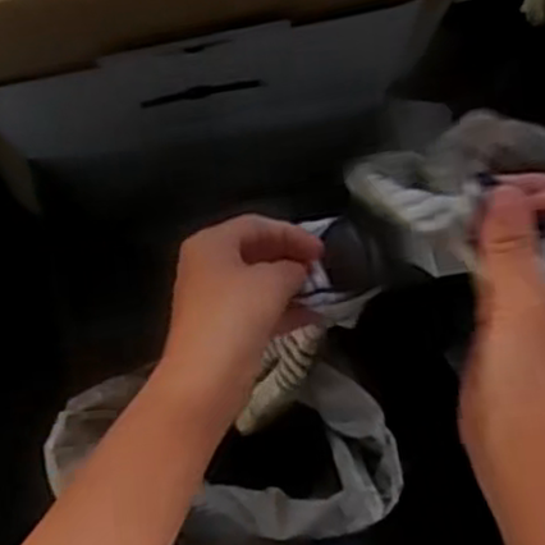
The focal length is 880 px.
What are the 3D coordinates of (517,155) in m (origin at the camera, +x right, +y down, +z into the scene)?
(0.104, -0.050, 0.398)

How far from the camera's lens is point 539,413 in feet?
1.128

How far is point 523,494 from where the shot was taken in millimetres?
346

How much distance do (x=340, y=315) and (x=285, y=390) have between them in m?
0.062

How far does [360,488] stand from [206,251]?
0.610 meters

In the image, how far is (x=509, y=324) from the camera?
0.352 meters

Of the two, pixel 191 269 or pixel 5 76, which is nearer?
pixel 191 269

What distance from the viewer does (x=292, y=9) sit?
70.6 centimetres

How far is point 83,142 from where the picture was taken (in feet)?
3.122

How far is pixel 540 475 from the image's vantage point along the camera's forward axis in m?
0.341

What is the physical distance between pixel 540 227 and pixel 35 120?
675mm

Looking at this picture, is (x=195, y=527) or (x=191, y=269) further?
(x=195, y=527)

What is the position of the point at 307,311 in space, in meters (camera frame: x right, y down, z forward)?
(0.017, 0.020, 0.442)

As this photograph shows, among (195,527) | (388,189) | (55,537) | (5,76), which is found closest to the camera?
(55,537)

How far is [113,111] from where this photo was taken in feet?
3.088

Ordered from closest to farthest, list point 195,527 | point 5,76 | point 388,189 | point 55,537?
1. point 55,537
2. point 388,189
3. point 5,76
4. point 195,527

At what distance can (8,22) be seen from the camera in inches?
25.52

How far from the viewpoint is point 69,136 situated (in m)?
0.944

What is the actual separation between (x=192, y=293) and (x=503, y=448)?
143 mm

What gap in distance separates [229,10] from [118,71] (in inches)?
10.01

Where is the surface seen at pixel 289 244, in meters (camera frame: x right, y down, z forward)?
(0.008, -0.014, 0.444)
